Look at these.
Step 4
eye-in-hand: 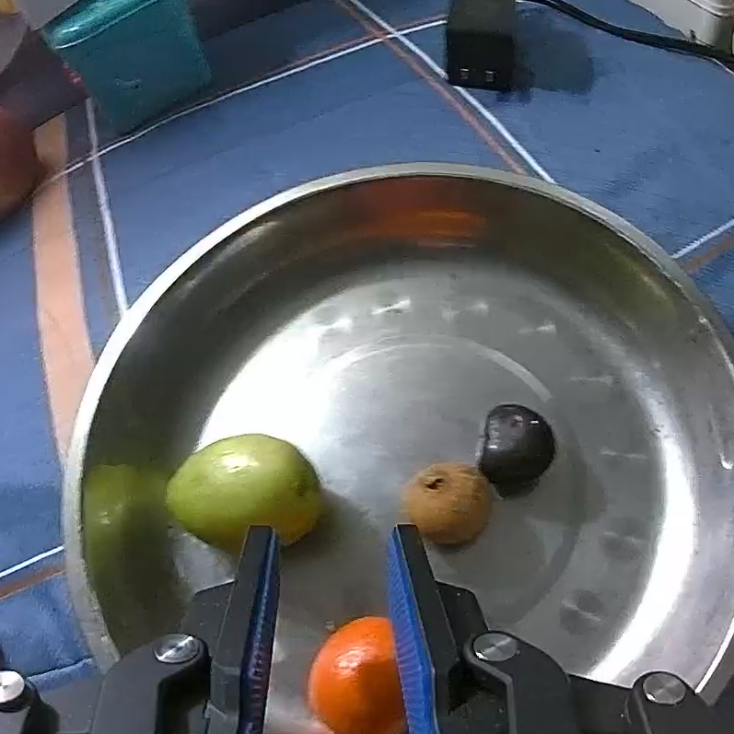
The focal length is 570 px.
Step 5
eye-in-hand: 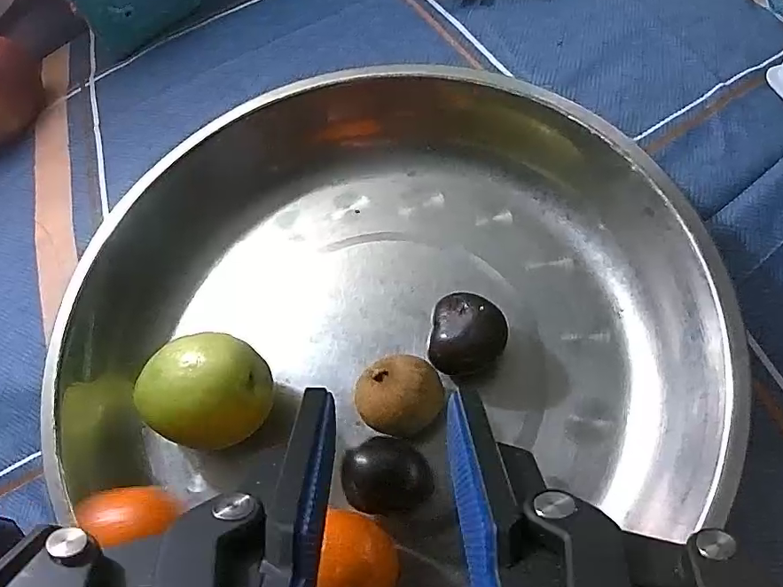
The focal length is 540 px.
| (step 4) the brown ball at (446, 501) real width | 1 in |
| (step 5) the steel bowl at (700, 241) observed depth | 6 in |
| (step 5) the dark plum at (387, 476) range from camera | 6 in |
